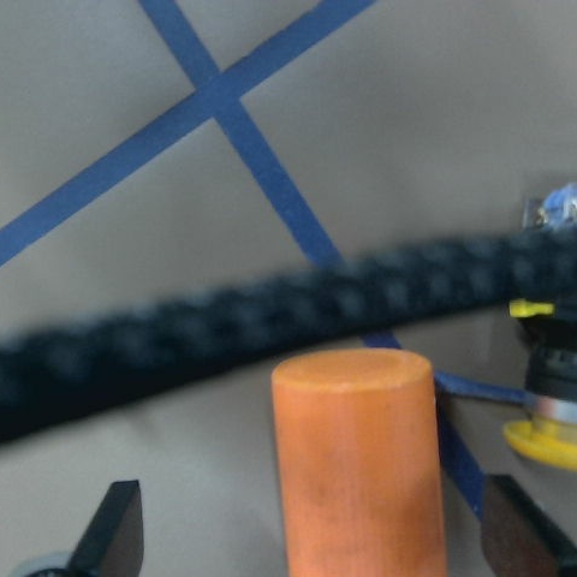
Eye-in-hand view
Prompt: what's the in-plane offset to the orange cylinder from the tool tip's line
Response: 0.4 in right, 1.0 in up

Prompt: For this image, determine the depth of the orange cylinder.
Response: Around 5.7 in

